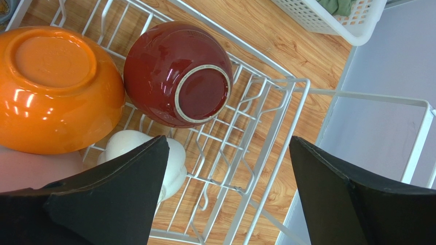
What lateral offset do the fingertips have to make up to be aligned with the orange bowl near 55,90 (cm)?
12.6 left
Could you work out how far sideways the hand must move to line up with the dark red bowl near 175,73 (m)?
0.048 left
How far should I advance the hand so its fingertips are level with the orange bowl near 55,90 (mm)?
38
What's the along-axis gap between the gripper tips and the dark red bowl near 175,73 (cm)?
7.8
